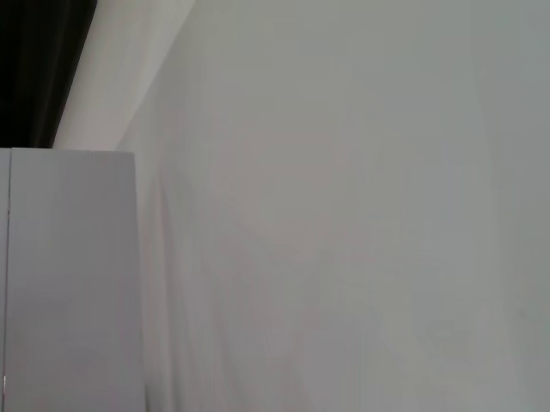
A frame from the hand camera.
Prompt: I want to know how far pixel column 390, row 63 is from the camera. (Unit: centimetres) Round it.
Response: 73 cm.

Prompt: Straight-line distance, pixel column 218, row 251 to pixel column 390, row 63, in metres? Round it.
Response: 0.66 m.

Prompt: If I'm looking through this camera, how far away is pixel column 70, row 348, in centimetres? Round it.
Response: 151 cm.

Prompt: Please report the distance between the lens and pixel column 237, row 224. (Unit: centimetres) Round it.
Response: 114 cm.

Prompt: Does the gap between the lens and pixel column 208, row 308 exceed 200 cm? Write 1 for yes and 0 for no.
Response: 0

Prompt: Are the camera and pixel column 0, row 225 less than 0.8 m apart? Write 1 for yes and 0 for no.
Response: 0

